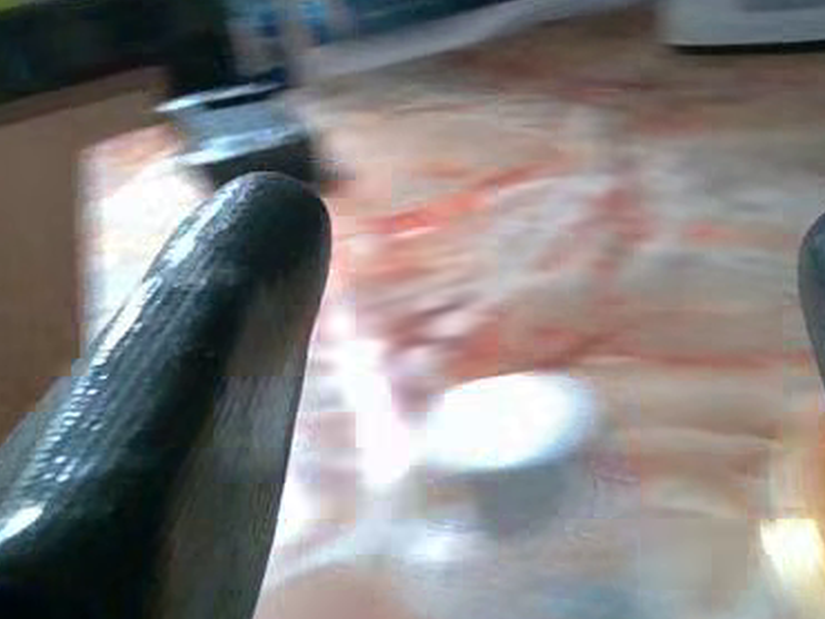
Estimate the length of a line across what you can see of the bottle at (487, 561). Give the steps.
True span ≈ 8.3 cm
Opposite edges: (404, 569), (639, 547)
Apparent span = sqrt((639 - 404)^2 + (569 - 547)^2) = 236 px
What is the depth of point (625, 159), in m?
0.620
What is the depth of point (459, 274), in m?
0.504
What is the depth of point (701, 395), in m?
0.382
